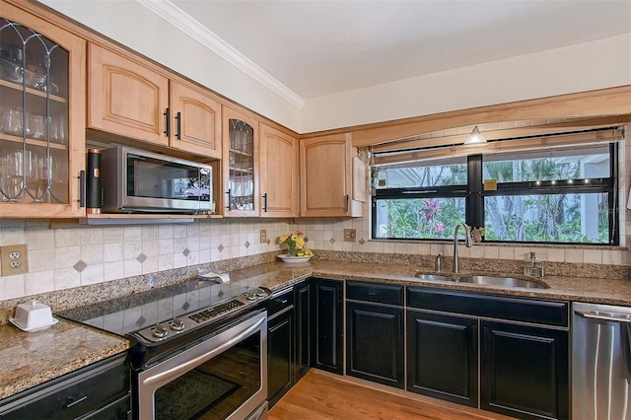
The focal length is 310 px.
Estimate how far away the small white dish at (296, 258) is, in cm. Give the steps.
Edges: (276, 256), (311, 258)
Physical span ≈ 32.1 cm
Span in the image = √((311 − 276)² + (258 − 256)²) = 35 px
Distance = focal length × physical span ÷ span in the image = 310 × 32.1 ÷ 35 = 284.3 cm
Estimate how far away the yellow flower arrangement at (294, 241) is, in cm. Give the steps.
Edges: (277, 240), (308, 240)
Physical span ≈ 28.7 cm
Span in the image = 308 − 277 = 31 px
Distance = focal length × physical span ÷ span in the image = 310 × 28.7 ÷ 31 = 287.0 cm
